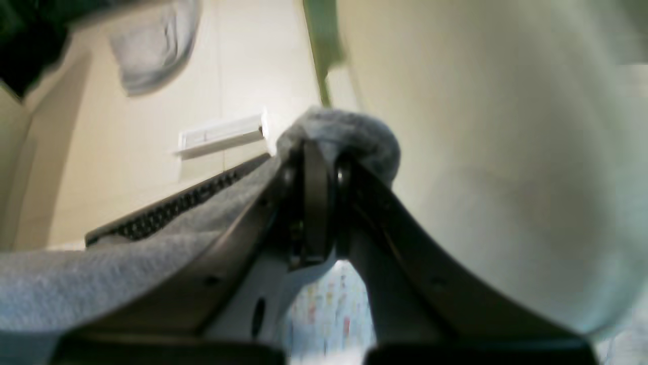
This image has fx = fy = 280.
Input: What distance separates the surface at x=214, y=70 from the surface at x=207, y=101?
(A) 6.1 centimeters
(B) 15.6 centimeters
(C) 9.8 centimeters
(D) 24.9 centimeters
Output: C
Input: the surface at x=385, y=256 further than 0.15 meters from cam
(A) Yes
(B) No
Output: B
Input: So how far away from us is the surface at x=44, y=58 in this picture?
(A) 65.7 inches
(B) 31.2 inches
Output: B
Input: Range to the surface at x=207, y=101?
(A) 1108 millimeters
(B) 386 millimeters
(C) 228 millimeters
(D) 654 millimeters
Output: D
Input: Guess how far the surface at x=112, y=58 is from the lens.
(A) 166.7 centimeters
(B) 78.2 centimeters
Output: B
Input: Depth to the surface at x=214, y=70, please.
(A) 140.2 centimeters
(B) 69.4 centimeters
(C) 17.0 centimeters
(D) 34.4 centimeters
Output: B
